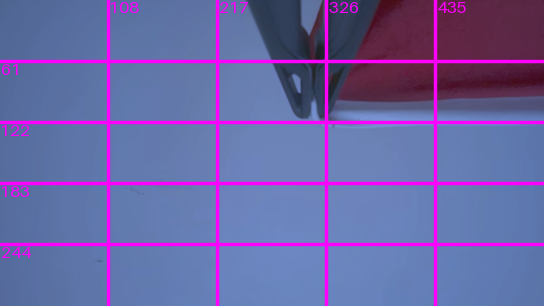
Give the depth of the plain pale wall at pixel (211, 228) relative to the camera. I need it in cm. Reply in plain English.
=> The plain pale wall at pixel (211, 228) sits about 46.3 cm away.
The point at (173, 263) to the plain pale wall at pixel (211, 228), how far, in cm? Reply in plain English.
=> They're about 8.0 cm apart.
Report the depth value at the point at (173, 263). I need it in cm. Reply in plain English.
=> 47.3 cm.
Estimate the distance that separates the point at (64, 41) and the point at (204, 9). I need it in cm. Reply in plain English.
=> That's roughly 20.1 cm.
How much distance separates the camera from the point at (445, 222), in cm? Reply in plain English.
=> 48.3 cm or so.
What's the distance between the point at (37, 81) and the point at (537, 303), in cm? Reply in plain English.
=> 90.9 cm
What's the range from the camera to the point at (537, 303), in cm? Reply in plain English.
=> 48.6 cm.
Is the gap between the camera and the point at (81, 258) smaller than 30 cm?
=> Nope.
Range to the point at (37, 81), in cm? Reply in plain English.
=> Approximately 40.9 cm.
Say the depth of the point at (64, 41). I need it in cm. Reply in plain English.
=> Looks like 40.2 cm.
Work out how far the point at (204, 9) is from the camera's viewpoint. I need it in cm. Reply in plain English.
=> Estimated at 42.8 cm.
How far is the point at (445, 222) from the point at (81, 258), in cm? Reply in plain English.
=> I'd say 59.8 cm.
